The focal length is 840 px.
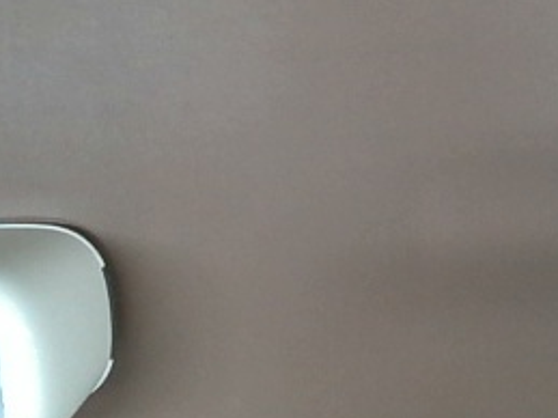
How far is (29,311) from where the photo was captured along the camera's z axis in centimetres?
49.9

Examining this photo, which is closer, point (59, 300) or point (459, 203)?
point (59, 300)

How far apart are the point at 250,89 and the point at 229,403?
0.239 meters

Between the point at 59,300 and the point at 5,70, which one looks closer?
the point at 59,300

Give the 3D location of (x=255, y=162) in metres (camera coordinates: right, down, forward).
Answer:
(-0.017, -0.035, 0.624)

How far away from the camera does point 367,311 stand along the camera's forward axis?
2.079ft

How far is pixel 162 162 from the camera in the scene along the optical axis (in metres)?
0.627

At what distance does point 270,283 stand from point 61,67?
0.729 ft

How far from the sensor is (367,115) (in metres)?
0.615

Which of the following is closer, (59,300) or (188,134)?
(59,300)

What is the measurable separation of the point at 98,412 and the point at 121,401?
0.020 meters

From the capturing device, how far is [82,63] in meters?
0.621

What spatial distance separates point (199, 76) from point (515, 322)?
0.988ft

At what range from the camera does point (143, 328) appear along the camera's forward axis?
2.114 feet

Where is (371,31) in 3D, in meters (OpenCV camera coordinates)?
(0.068, -0.131, 0.606)

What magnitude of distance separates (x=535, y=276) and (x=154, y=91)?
0.317 metres

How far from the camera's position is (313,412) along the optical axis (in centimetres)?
64.6

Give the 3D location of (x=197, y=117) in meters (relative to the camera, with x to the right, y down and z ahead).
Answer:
(-0.060, -0.068, 0.621)

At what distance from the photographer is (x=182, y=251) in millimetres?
635

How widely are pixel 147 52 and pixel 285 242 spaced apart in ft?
0.569

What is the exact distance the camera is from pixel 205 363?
64.5 centimetres
